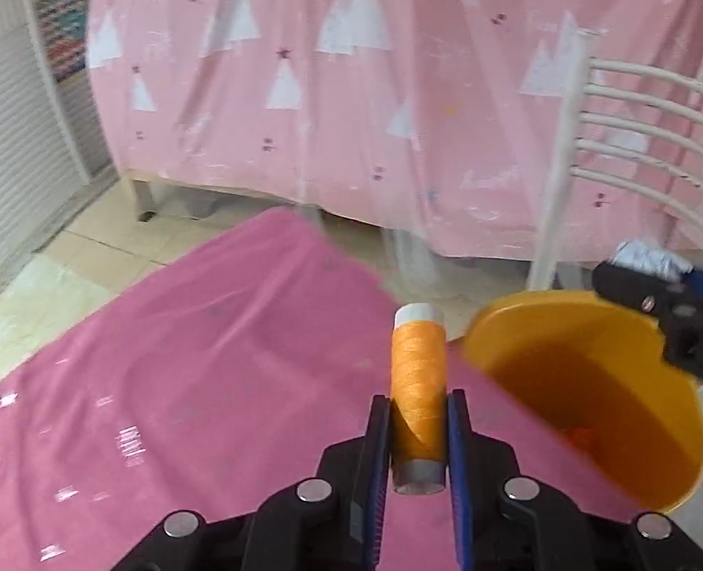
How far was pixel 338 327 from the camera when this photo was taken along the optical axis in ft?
0.775

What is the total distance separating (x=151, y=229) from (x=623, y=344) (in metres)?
1.770

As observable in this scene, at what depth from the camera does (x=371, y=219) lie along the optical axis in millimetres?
1151

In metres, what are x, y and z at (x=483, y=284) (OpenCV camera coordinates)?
(0.374, -0.004, 1.187)

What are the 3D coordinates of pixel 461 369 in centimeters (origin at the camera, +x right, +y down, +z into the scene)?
(5.5, 4.2, 20.9)

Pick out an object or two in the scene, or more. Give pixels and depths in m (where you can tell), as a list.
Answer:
- orange thread spool (416, 385)
- bin (591, 377): 0.418 m
- pink tree-print curtain (414, 33): 0.849 m
- pink starred tablecloth (168, 399): 0.215 m

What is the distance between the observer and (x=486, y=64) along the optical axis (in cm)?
86.0

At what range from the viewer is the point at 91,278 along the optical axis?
1.529 meters

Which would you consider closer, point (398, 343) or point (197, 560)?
point (197, 560)

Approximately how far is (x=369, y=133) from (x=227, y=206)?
0.827 metres

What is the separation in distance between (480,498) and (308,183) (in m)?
1.180

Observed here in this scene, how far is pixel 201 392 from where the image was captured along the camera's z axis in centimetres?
21.6

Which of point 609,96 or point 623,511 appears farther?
point 609,96

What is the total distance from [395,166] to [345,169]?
153 mm

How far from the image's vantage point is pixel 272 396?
0.210 metres

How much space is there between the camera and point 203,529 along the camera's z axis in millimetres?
70

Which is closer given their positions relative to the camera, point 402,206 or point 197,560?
point 197,560

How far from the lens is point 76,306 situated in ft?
4.702
